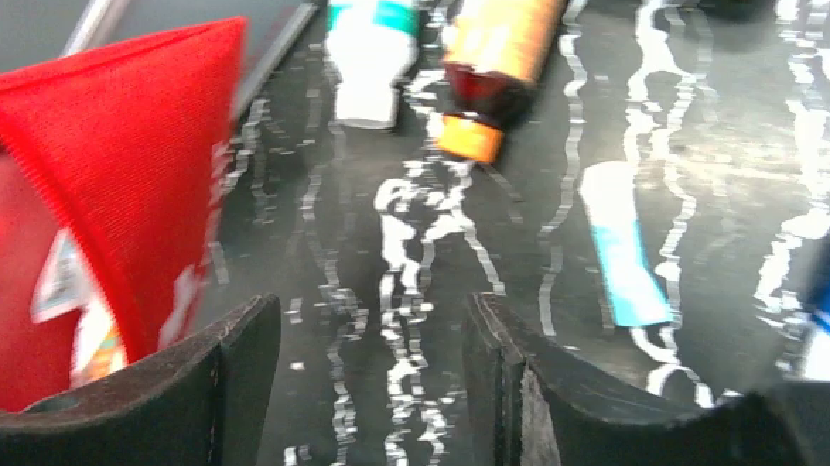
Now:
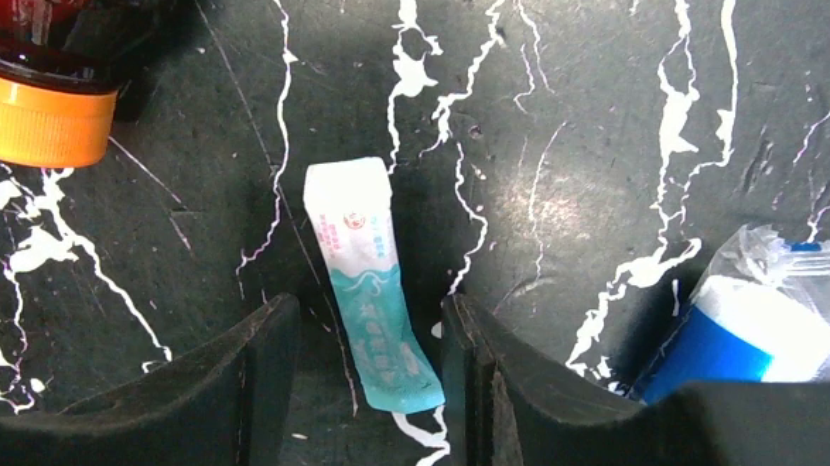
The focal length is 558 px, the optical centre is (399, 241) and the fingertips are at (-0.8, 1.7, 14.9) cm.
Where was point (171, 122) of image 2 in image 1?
[517, 156]
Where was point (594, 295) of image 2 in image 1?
[771, 245]
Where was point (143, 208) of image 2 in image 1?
[499, 201]
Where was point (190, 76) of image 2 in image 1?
[527, 137]
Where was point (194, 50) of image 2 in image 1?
[531, 123]
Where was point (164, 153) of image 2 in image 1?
[513, 171]
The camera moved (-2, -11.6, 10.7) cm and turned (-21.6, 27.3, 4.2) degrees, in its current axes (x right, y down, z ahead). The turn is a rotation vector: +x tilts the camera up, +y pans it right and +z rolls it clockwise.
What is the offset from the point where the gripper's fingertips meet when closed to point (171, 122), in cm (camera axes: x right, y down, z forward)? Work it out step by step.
Match in image 1: (517, 156)
Lens distortion: small
Corrected for the turn = (517, 156) rotated by (21.6, -27.3, -4.2) degrees = (223, -92)
Shift in y = -92 − 122 = -214 px
Pixels from centre = -92 − 241 = -333 px
Depth = (focal length × move down − pixels from centre × move ahead) ÷ shift = (558 × (-11.6) − (-333) × 10.7) ÷ (-214) = (-6472.8 − (-3563.1)) ÷ (-214) = -2909.7 ÷ (-214) = 13.6 cm
Right of the camera = (x − centre x) × depth ÷ focal length = (171 − 399) × 13.6 ÷ 558 = -5.6 cm
Down from the camera = (y − centre y) × depth ÷ focal length = (122 − 241) × 13.6 ÷ 558 = -2.9 cm
Offset = (right, down, depth) − fingertips = (-5.6, -2.9, 13.6) − (-0.8, 1.7, 14.9) = (-4.8, -4.6, -1.3) cm
Would the fingertips close on that exact spot? no
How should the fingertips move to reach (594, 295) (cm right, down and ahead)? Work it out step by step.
Match in image 1: (771, 245)
Lens distortion: small
Corrected for the turn = (771, 245) rotated by (21.6, -27.3, -4.2) degrees = (465, 23)
Shift in y = 23 − 295 = -272 px
Pixels from centre = 23 − 241 = -218 px
Depth = (focal length × move down − pixels from centre × move ahead) ÷ shift = (558 × (-11.6) − (-218) × 10.7) ÷ (-272) = (-6472.8 − (-2332.6)) ÷ (-272) = -4140.2 ÷ (-272) = 15.2 cm
Right of the camera = (x − centre x) × depth ÷ focal length = (594 − 399) × 15.2 ÷ 558 = 5.3 cm
Down from the camera = (y − centre y) × depth ÷ focal length = (295 − 241) × 15.2 ÷ 558 = 1.5 cm
Offset = (right, down, depth) − fingertips = (5.3, 1.5, 15.2) − (-0.8, 1.7, 14.9) = (6.1, -0.2, 0.3) cm
Would the fingertips close on that exact spot? no
